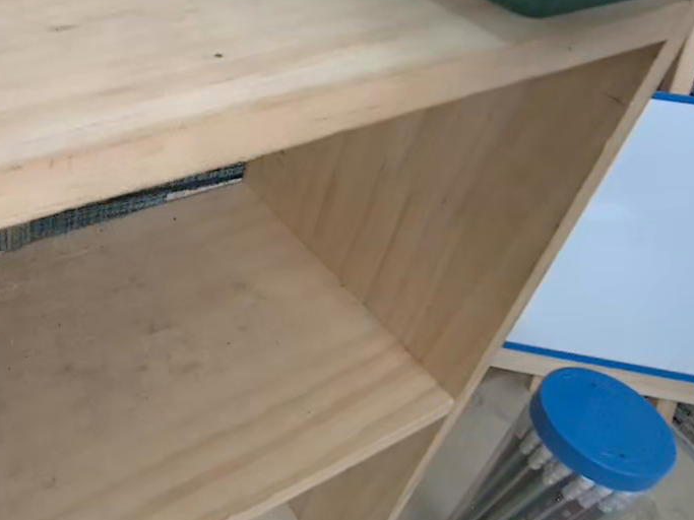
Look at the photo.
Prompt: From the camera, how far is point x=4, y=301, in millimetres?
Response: 367 millimetres, roughly.

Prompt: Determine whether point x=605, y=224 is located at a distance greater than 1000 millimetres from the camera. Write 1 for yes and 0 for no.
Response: 0

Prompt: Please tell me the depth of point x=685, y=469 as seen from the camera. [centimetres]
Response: Roughly 74.8 centimetres.

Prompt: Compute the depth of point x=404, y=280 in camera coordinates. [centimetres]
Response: Somewhere near 42.4 centimetres.

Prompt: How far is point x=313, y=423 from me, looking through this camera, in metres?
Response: Around 0.381 metres.

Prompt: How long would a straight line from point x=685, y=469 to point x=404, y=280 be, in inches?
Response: It comes to 17.0 inches.

